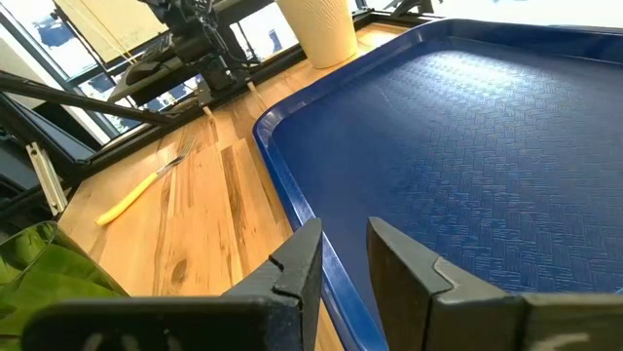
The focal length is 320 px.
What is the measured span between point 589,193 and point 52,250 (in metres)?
0.370

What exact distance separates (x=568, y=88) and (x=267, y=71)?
552mm

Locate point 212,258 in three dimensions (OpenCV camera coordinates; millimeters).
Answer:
(-106, 83, 316)

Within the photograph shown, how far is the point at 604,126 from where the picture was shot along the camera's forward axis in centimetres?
24.7

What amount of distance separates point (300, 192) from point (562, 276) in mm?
227

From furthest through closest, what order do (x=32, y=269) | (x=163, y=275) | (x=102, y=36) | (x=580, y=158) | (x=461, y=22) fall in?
(x=102, y=36) > (x=461, y=22) > (x=163, y=275) > (x=580, y=158) > (x=32, y=269)

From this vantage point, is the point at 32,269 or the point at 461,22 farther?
the point at 461,22

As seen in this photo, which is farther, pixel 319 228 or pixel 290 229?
pixel 290 229

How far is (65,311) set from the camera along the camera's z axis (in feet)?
0.110

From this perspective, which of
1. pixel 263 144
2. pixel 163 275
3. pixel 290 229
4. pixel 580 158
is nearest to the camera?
pixel 580 158

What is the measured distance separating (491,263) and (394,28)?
55.1 cm

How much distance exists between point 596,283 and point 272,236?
240 millimetres

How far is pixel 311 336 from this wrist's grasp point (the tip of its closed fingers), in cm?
4.3

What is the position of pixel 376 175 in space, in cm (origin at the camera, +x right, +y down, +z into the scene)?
(5.7, 0.0, 31.1)

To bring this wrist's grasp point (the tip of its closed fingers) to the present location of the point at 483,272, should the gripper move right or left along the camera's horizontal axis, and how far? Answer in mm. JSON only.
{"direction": "right", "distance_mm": 95}

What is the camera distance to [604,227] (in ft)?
0.628

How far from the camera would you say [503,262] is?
200 mm

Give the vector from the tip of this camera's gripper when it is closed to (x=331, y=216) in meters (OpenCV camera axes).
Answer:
(0.002, 0.019, 0.183)

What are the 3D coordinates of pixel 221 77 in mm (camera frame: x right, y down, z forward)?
(-206, -210, 667)

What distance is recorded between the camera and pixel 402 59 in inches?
19.27

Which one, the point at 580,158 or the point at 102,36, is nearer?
the point at 580,158

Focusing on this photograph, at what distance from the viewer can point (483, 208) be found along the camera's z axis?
0.235 metres

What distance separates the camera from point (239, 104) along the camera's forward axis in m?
0.638

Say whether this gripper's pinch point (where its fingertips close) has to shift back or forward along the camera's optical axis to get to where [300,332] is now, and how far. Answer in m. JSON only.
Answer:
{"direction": "back", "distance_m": 0.054}

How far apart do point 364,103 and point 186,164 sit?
0.306m

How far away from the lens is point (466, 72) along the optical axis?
38.9 centimetres

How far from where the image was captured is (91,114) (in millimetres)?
3220
